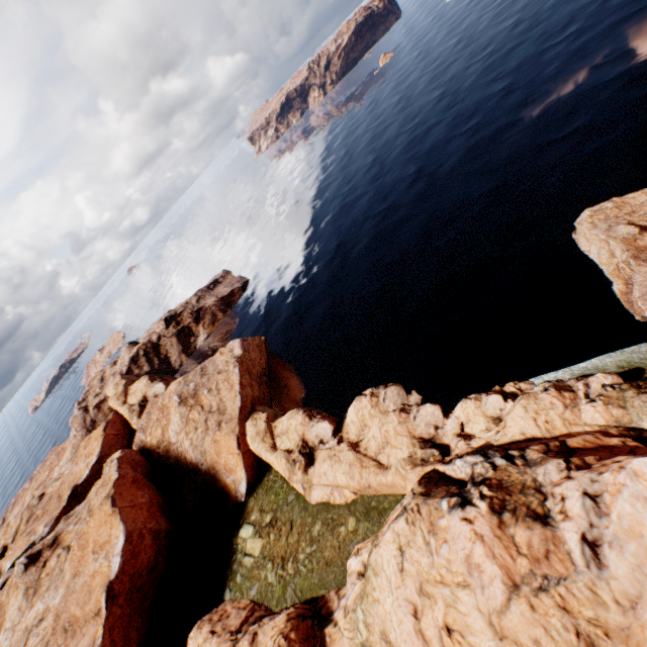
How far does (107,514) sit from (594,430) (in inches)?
1811

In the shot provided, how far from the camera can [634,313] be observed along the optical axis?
24.9 metres

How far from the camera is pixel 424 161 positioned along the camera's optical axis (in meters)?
60.2

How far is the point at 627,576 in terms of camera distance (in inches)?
526

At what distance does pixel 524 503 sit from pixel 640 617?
492 cm

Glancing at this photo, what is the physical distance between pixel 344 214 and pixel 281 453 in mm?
51609

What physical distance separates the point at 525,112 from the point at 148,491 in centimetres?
7628

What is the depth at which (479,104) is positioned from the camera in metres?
58.9

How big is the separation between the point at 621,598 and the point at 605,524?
2638 mm

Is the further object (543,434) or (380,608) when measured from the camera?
(543,434)

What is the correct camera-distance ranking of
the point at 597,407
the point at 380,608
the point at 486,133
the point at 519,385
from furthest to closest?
the point at 486,133, the point at 519,385, the point at 597,407, the point at 380,608

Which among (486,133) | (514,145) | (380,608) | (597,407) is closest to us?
(380,608)

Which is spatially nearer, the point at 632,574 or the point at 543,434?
the point at 632,574

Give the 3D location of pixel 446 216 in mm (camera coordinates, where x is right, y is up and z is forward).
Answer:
(17715, 15382, 46656)

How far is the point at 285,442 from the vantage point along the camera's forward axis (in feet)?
119

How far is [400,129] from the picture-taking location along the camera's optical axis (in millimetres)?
75875

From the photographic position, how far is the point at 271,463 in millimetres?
35719

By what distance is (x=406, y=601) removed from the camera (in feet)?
52.6

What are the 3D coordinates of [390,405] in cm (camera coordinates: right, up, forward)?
(695, -852, 3344)

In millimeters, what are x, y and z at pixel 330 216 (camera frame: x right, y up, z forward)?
(1492, 24211, 73438)

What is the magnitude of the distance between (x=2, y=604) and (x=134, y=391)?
111ft

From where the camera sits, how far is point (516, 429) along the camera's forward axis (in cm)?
2181

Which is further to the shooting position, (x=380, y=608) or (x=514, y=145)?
(x=514, y=145)
